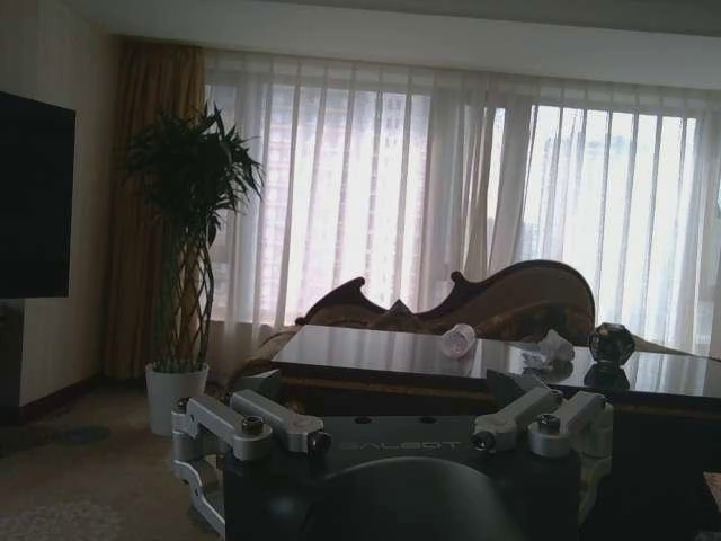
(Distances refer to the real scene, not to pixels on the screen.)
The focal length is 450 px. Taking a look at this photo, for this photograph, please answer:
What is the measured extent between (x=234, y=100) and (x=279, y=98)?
315mm

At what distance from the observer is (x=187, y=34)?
265.6 cm

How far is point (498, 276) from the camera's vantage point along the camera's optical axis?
8.240 ft

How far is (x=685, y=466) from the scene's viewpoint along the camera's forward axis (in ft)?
2.78

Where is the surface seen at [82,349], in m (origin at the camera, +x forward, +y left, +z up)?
(2.781, 1.755, -0.474)

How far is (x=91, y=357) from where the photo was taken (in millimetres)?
2882

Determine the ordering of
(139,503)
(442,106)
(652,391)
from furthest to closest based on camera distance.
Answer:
(442,106), (139,503), (652,391)

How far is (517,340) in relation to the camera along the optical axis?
220.6 centimetres

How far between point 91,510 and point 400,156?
2564 millimetres

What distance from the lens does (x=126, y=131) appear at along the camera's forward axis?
287.6 centimetres

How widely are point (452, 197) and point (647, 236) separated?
1401 mm

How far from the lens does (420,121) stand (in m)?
3.05

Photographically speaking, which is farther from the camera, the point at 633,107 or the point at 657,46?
the point at 633,107

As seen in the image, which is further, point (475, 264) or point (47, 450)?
point (475, 264)

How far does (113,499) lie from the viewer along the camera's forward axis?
172.2 cm

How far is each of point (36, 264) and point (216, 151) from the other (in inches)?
39.72

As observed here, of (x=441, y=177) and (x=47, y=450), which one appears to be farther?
(x=441, y=177)

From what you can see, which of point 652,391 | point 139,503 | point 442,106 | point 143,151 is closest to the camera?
point 652,391

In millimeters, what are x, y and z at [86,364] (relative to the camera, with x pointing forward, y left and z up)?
(2818, 1757, -575)

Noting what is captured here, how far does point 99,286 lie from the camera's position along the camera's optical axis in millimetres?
2899

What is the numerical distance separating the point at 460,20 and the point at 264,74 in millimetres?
1452

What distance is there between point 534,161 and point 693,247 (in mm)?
1294

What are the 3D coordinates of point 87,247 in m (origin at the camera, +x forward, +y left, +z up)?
(2.731, 1.694, 0.171)
